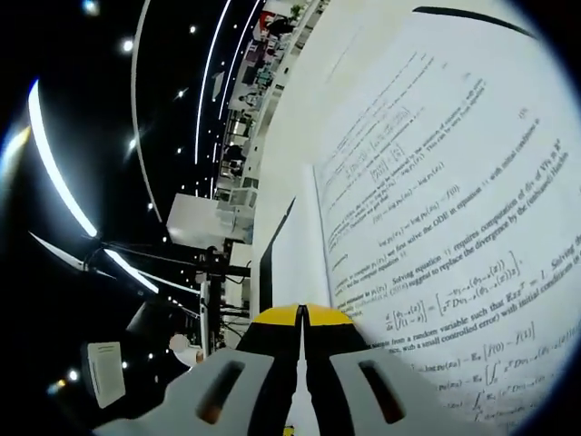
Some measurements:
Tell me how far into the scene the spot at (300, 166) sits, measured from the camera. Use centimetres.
26.1 cm
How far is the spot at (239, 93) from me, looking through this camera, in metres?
4.795 m
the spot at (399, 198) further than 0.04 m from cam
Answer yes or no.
yes
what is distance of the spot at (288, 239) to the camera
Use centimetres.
23.9 cm
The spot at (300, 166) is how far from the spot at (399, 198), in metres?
0.200 m
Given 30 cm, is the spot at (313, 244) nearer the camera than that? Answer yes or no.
yes
